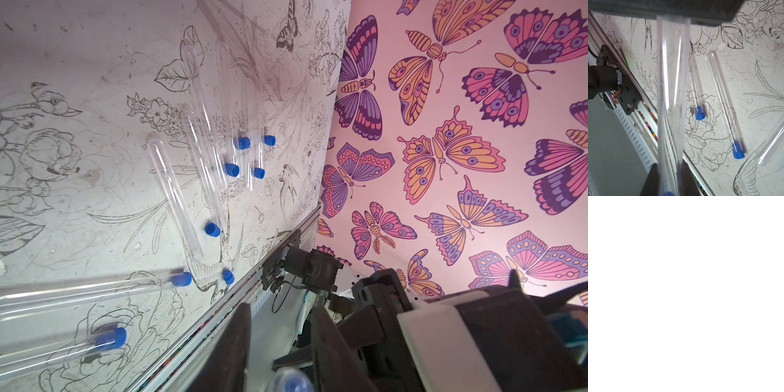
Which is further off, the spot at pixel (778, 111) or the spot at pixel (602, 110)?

I think the spot at pixel (602, 110).

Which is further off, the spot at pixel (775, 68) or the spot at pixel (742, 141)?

I think the spot at pixel (742, 141).

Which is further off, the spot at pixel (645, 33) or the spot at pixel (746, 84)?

I think the spot at pixel (645, 33).

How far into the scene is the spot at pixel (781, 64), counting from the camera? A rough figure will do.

About 194 millimeters from the camera.

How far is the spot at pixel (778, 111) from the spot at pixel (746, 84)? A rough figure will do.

Around 52 millimeters, point to point.

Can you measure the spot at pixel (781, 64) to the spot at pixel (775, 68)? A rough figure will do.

Somewhere around 6 millimeters.

